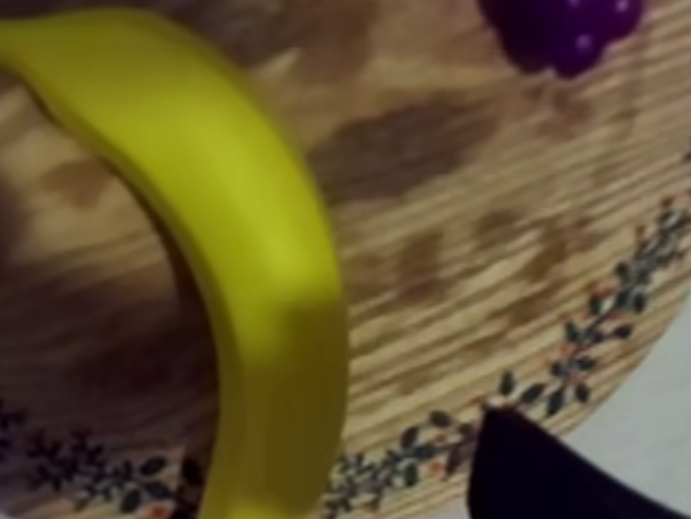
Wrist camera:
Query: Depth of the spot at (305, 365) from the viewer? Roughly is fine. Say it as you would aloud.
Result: Eighteen centimetres
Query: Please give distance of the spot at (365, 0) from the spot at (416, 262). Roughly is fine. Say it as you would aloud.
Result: Seven centimetres
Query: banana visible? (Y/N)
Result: Y
